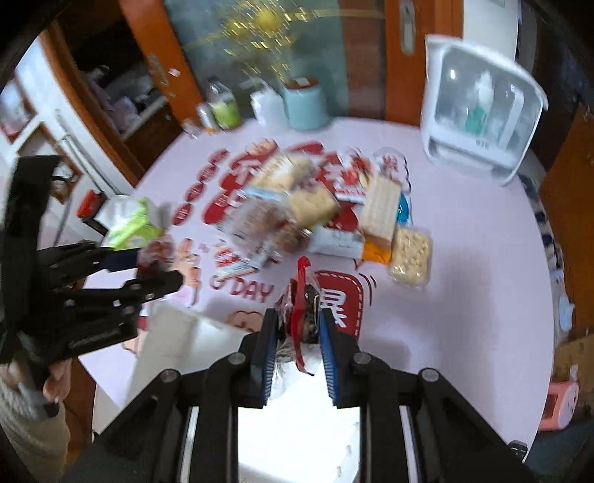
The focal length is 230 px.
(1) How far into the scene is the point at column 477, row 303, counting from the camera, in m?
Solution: approximately 0.277m
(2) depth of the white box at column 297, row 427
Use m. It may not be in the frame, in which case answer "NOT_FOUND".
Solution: approximately 0.247m
